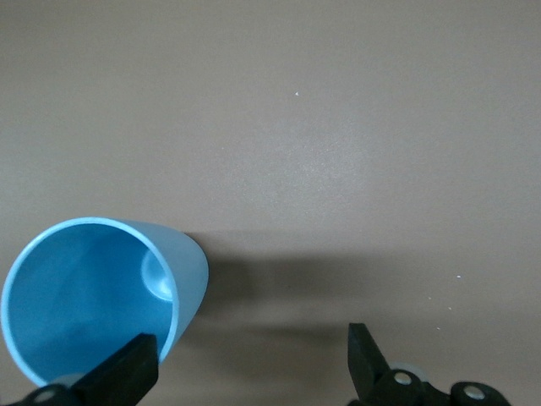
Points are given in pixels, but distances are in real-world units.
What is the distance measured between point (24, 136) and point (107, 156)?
0.066 metres

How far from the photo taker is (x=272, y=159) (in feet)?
0.763

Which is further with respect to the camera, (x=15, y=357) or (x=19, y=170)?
(x=19, y=170)

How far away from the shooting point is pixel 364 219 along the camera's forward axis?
0.229 m

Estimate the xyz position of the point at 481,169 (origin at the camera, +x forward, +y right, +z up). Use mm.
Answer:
(223, 143, 25)

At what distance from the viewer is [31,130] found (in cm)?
24.3

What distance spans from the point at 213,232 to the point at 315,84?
0.127 meters

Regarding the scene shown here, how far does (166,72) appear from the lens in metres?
0.236

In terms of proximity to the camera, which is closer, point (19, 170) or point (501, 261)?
point (501, 261)

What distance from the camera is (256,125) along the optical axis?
233 mm

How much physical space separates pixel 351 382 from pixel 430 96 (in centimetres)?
20.8

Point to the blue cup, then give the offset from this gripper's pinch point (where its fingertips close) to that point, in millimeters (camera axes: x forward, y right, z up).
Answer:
(93, 296), offset (29, -97, 9)

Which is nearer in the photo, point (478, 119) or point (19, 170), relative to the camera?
point (478, 119)

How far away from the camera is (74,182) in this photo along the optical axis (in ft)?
0.793

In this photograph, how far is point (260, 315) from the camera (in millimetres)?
235

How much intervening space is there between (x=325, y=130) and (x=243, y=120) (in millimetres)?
58

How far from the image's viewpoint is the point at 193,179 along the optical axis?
23.6cm

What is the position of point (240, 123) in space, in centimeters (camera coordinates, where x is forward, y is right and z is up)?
(23.4, -2.3, 6.0)
